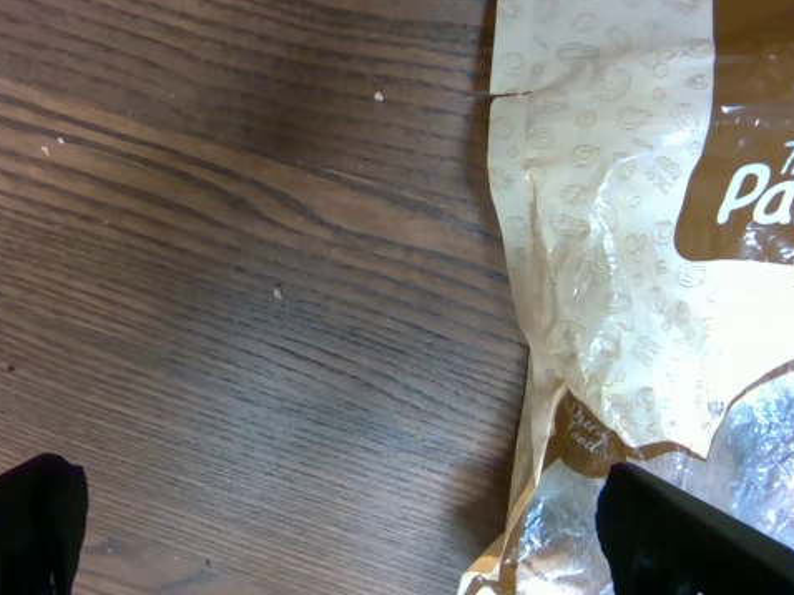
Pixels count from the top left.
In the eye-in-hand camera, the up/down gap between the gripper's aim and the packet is 5.8 centimetres up.
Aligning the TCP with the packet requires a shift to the right.
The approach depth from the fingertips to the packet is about 4.6 centimetres.
